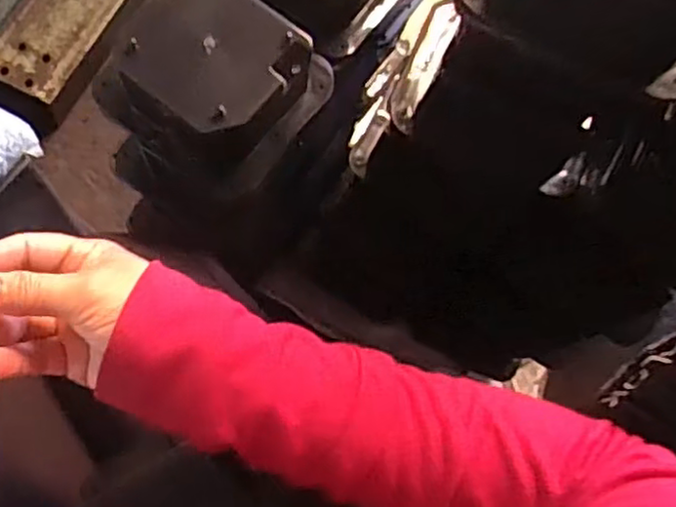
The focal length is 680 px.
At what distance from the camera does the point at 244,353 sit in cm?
30.9

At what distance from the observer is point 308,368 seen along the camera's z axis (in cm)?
32.7

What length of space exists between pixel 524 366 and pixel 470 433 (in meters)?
0.609

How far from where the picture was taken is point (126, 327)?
0.987 ft

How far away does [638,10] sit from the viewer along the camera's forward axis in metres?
0.434

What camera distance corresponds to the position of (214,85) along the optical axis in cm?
45.8

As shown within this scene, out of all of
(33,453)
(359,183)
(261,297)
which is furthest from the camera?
(261,297)

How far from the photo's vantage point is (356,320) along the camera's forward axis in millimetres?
905

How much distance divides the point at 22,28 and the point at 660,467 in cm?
93.5

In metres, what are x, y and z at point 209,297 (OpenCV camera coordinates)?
(-0.064, 0.022, 0.331)

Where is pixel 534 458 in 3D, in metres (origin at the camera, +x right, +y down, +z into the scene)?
(0.090, 0.097, 0.338)

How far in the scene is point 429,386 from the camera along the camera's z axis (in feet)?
1.157

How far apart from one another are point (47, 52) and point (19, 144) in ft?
1.064

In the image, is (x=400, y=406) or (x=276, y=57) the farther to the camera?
(x=276, y=57)

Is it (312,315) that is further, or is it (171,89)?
(312,315)

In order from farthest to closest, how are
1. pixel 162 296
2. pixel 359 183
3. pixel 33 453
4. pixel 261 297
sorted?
1. pixel 261 297
2. pixel 359 183
3. pixel 33 453
4. pixel 162 296

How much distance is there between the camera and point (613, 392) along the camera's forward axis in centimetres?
84.6

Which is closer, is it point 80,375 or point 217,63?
point 80,375

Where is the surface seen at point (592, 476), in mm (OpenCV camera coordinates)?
(114, 102, 332)

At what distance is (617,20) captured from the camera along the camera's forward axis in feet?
1.474

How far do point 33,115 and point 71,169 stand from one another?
0.299 feet

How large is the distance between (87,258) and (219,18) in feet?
0.732

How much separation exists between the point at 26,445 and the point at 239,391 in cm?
22.1
